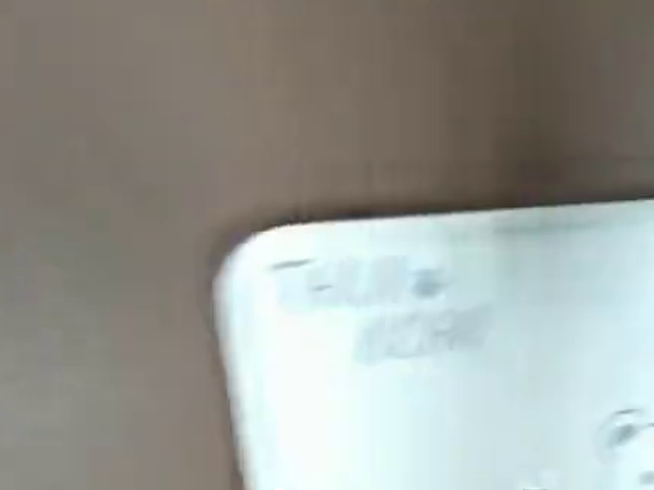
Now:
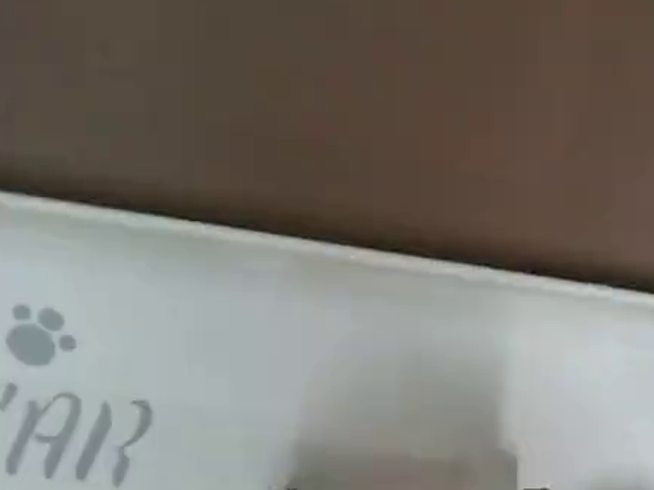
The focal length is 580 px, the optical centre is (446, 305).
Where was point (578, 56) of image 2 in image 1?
out of view
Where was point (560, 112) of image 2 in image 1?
out of view
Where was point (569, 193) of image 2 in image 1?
out of view
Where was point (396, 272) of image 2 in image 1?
[597, 209]
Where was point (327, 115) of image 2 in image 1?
[552, 135]
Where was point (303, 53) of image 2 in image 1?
[535, 104]
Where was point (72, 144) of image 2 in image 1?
[430, 179]
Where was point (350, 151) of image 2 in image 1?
[565, 151]
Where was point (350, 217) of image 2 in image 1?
[570, 186]
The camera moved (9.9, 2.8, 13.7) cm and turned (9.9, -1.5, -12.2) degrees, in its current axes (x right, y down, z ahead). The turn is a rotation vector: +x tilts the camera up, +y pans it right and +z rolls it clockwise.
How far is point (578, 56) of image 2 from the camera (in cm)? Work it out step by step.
Match in image 1: out of view, so can't triangulate
Estimated depth ~ 15.2 cm
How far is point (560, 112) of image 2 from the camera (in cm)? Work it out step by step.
Match in image 1: out of view, so can't triangulate
Estimated depth ~ 15.3 cm
